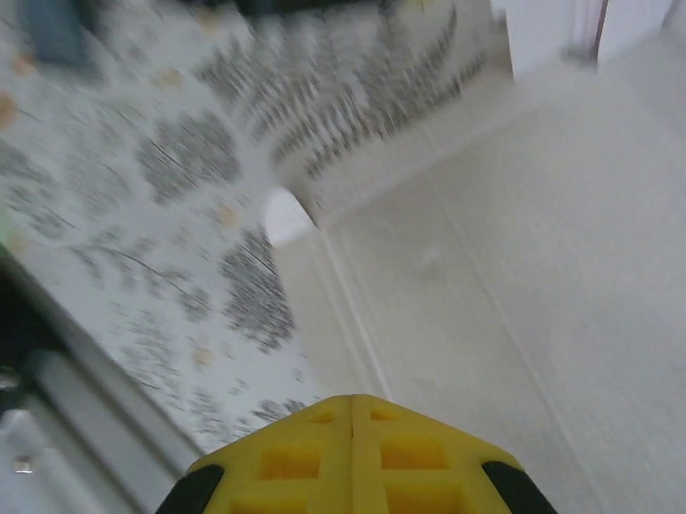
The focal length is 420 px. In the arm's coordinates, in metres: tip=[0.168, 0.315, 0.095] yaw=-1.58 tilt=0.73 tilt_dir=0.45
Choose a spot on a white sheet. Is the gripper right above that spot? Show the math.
White sheet: at (493, 268)
Going straight down, the gripper lands at: (424, 381)
Error right in the image: about 0.030 m
Error up in the image: about 0.044 m
Image right, in the arm's axes = (cos(yaw), sin(yaw)) = (cos(-1.58), sin(-1.58)) = (-0.009, -1.000)
Image up, in the arm's axes = (-sin(yaw), cos(yaw)) = (1.000, -0.009)
Move = error right * image right + error up * image up = 0.030 * (-0.009, -1.000) + 0.044 * (1.000, -0.009) = (0.044, -0.030) m
New position = tip + move = (0.168, 0.315) + (0.044, -0.030) = (0.212, 0.285) m
Length of the move = sqrt(0.044^2 + (-0.030)^2) = 0.053 m
Lined up (within 0.02 m)? 0.053 >= 0.02, so no
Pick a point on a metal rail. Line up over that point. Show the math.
Metal rail: at (64, 396)
Going straight down, the gripper lands at: (424, 381)
Error right in the image: about -0.207 m
Error up in the image: about -0.013 m
Image right, in the arm's axes = (cos(yaw), sin(yaw)) = (cos(-1.58), sin(-1.58)) = (-0.009, -1.000)
Image up, in the arm's axes = (-sin(yaw), cos(yaw)) = (1.000, -0.009)
Move = error right * image right + error up * image up = -0.207 * (-0.009, -1.000) + (-0.013) * (1.000, -0.009) = (-0.011, 0.207) m
New position = tip + move = (0.168, 0.315) + (-0.011, 0.207) = (0.157, 0.522) m
Length of the move = sqrt((-0.011)^2 + 0.207^2) = 0.207 m
Already lined up (within 0.02 m)? 0.207 >= 0.02, so no
